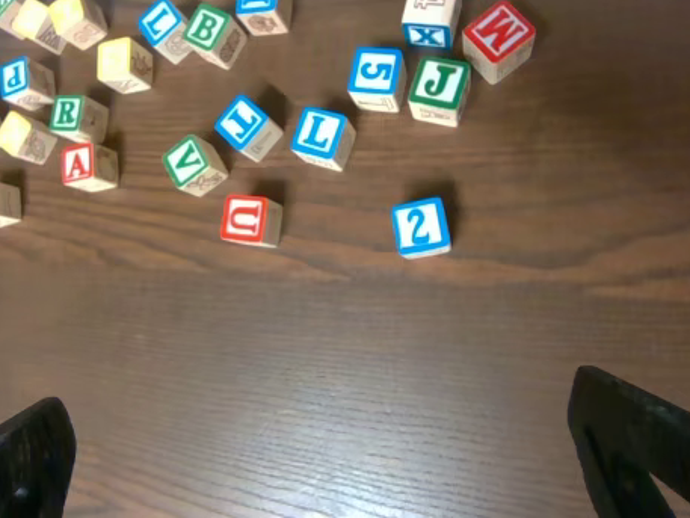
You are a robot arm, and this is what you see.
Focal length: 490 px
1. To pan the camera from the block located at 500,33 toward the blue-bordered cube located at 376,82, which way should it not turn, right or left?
Right.
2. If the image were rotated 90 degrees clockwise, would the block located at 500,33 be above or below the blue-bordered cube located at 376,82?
Below.
